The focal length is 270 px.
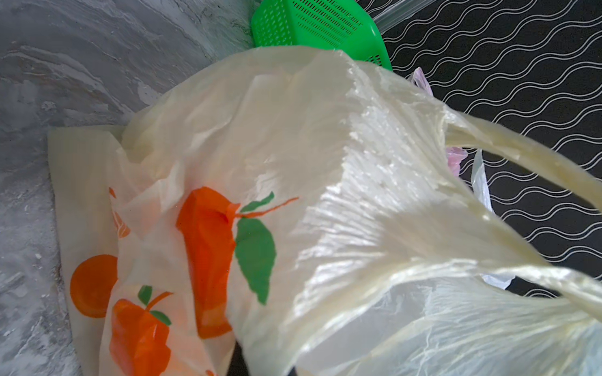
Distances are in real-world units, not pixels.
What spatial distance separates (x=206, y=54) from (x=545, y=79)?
704 mm

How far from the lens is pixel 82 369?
0.592 feet

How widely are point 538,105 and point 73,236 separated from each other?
2.760 feet

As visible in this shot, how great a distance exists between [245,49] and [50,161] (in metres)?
0.29

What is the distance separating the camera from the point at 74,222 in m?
0.19

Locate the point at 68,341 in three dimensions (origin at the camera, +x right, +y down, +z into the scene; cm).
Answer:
(-16.5, 10.2, 17.7)

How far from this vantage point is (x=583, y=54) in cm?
60.5

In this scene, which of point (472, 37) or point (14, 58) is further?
point (472, 37)

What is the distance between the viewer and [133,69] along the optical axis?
25.0cm

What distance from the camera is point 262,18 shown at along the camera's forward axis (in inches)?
15.06

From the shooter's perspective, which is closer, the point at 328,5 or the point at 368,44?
the point at 328,5

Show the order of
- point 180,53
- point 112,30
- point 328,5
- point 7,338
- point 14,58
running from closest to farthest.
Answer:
point 7,338 → point 14,58 → point 112,30 → point 180,53 → point 328,5

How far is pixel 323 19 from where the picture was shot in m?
0.51

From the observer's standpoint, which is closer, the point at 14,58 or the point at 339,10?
the point at 14,58

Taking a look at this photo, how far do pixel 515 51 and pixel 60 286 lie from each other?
0.88 meters

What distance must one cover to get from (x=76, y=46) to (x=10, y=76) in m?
0.06

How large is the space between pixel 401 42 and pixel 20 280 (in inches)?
35.32

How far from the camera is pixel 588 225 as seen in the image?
2.065 feet

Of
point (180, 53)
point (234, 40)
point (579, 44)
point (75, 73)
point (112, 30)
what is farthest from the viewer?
point (579, 44)

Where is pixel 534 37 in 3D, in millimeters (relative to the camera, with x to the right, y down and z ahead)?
(492, -304, 640)

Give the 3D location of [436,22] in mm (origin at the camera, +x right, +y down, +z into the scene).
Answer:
(343, -403, 737)

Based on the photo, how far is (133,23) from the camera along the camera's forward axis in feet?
0.85

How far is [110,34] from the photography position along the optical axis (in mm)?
238
